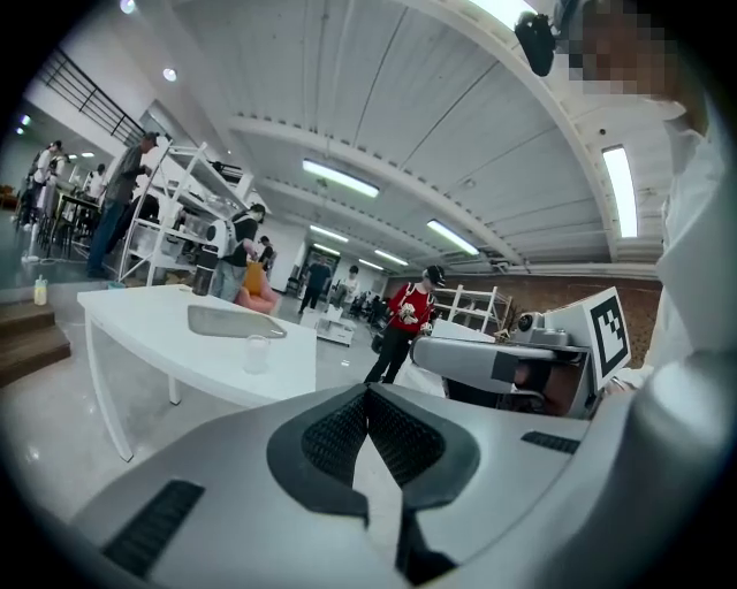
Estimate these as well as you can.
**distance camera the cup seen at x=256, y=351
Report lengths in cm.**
36.3 centimeters.

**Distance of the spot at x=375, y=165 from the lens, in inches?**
Its depth is about 82.4 inches.

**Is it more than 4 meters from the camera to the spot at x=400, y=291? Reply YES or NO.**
NO.

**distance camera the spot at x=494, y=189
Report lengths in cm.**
Approximately 182.2 centimeters.

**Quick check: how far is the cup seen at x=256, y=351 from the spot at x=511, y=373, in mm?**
Around 459 millimeters, point to point.

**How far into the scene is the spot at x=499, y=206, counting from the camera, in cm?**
I'd estimate 207.8 centimeters.

